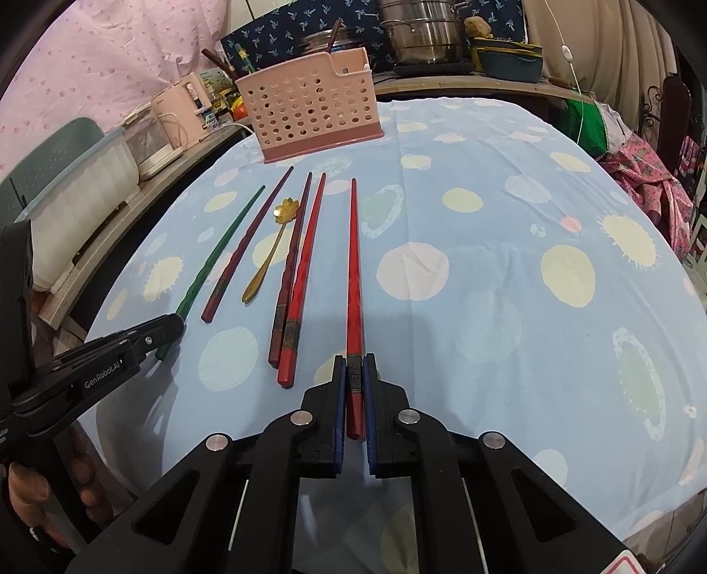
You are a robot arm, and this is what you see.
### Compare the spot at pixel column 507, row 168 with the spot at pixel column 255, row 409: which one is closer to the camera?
the spot at pixel column 255, row 409

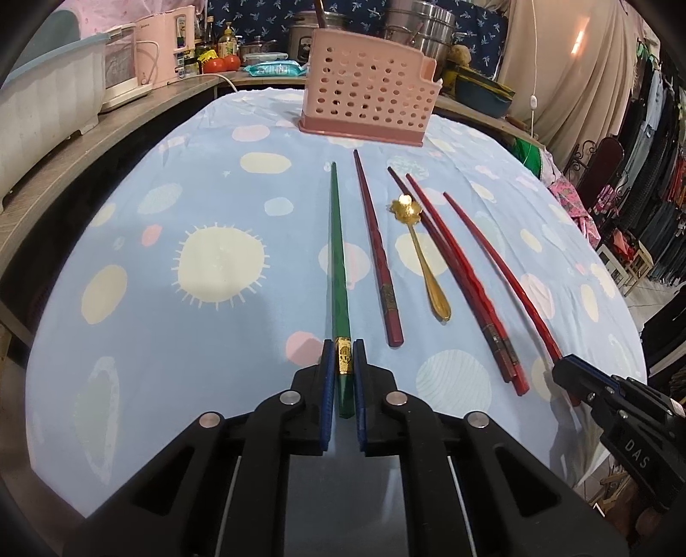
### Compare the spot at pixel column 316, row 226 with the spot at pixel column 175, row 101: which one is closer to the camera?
the spot at pixel column 316, row 226

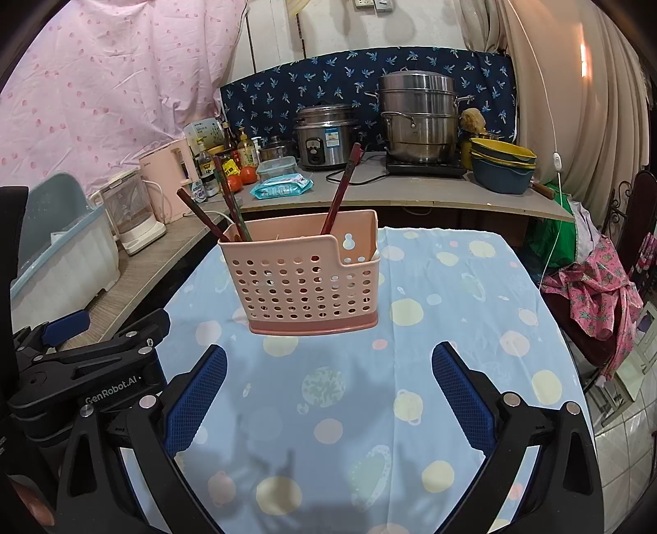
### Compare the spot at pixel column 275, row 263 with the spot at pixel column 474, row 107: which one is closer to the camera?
the spot at pixel column 275, row 263

